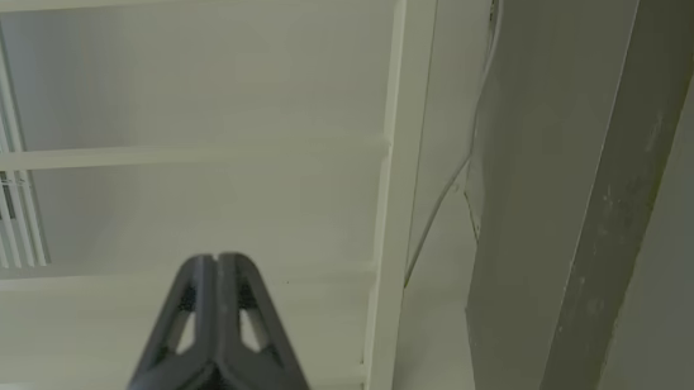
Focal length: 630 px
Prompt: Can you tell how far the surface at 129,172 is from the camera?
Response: About 0.971 metres.

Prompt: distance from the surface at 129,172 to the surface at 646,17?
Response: They're about 0.709 metres apart.

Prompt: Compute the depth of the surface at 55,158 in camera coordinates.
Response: Roughly 0.715 metres from the viewpoint.

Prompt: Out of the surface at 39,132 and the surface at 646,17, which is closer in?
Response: Closer: the surface at 646,17

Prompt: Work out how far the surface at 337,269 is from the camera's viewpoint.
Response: The surface at 337,269 sits about 0.877 metres away.

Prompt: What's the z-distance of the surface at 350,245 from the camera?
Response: Maybe 1.104 metres.

